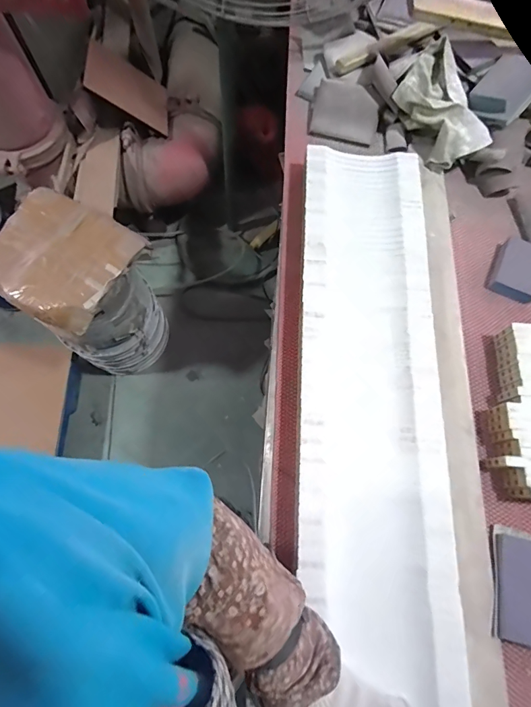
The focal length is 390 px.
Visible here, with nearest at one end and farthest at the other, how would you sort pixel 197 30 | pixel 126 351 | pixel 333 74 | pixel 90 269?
pixel 333 74
pixel 90 269
pixel 126 351
pixel 197 30

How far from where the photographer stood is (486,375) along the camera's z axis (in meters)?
0.609

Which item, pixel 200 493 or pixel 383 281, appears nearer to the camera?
pixel 200 493

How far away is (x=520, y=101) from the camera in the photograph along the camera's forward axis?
65.4 cm

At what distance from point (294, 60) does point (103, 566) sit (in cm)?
95.6

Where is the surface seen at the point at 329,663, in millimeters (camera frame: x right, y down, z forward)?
(64, 310, 394)

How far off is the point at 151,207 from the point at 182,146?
0.217 m

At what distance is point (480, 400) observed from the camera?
595 millimetres

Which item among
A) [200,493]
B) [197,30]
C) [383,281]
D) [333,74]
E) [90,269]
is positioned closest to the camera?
[200,493]

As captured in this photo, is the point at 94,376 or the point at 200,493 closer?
the point at 200,493

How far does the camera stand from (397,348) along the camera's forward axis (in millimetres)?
572

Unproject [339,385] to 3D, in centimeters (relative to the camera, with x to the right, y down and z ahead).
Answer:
(10.4, 4.5, 55.8)

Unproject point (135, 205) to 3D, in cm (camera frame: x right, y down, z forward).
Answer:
(-40.7, -46.1, 123.0)

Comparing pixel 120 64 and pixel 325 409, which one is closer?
pixel 325 409

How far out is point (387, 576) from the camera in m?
0.496

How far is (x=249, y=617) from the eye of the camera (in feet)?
0.900

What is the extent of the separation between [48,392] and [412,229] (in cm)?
106.2

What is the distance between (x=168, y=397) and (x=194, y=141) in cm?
79.0

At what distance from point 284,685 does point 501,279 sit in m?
0.620

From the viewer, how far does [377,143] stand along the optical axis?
0.733 metres

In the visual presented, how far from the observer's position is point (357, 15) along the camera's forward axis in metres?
0.794

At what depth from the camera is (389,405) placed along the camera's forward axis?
0.548 meters

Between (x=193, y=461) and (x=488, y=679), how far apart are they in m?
0.930
